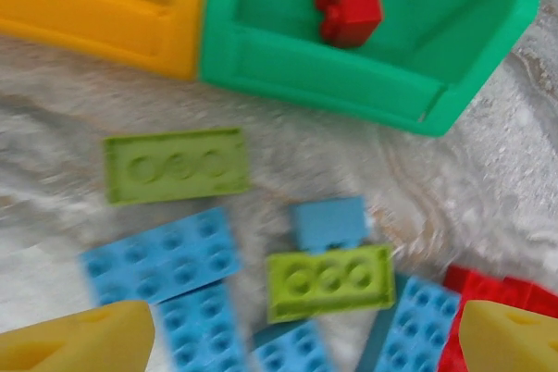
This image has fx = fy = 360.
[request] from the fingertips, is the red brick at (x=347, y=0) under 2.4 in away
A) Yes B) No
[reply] B) No
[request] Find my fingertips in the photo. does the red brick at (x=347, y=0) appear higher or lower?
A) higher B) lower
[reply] A) higher
